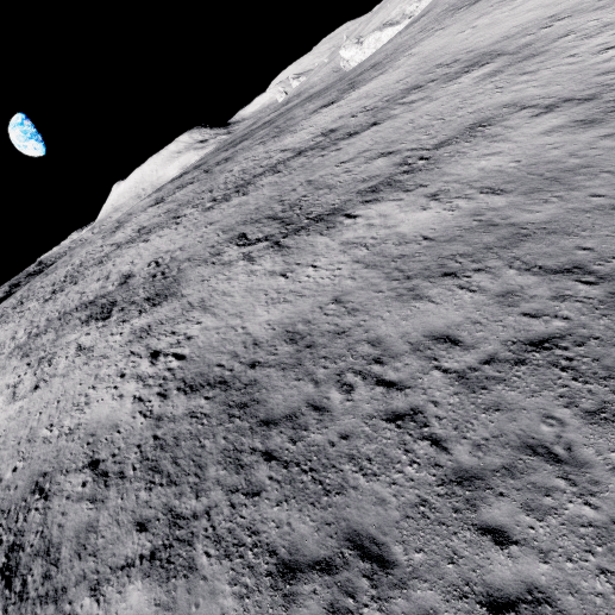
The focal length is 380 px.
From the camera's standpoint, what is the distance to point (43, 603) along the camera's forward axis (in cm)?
1070

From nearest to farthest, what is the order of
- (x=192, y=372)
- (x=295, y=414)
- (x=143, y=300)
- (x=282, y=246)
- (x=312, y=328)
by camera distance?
(x=295, y=414)
(x=312, y=328)
(x=192, y=372)
(x=282, y=246)
(x=143, y=300)

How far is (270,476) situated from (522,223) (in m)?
11.9

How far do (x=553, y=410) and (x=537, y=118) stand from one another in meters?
16.9

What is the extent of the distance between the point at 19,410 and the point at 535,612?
2635 cm

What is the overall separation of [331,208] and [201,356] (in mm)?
11431

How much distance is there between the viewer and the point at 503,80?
949 inches

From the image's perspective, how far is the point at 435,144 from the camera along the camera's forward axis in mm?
21982

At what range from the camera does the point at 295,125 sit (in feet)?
166

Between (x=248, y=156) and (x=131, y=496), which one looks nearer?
(x=131, y=496)

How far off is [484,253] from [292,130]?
42.6 metres

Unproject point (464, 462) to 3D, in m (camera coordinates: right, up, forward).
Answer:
(3.38, -3.31, 8.31)

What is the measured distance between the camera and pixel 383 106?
3329 centimetres

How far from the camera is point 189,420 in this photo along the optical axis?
13.6 metres

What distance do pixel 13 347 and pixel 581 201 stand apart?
46163 mm

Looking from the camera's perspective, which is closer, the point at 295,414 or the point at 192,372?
the point at 295,414

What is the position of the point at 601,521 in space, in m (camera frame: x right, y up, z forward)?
(5.00, -3.62, 6.59)

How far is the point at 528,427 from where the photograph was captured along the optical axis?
8.25 meters

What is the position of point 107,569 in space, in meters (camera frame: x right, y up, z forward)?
(-5.35, -6.97, 10.53)

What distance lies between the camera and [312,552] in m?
8.35

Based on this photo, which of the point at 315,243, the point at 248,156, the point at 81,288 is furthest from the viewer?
the point at 248,156

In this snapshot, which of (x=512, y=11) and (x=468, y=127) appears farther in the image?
(x=512, y=11)

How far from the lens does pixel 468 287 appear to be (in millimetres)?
12262
